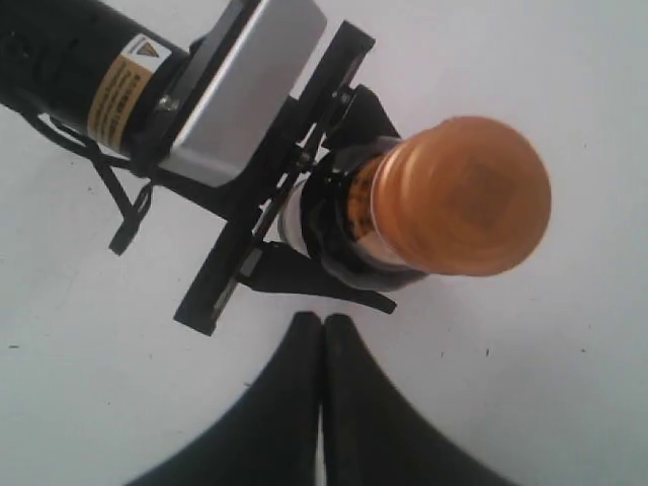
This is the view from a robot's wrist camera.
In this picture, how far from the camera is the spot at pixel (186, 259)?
About 341 millimetres from the camera.
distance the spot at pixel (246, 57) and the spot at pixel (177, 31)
Roughly 216 millimetres in a straight line.
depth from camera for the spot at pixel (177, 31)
Looks like 350 millimetres.
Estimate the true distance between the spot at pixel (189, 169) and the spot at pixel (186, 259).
~183 millimetres
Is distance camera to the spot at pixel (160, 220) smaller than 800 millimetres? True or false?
True.
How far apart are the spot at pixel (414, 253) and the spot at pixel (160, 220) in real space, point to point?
Roughly 252 millimetres in a straight line.
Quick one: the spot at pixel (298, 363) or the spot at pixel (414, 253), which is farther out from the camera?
The spot at pixel (414, 253) is deeper.
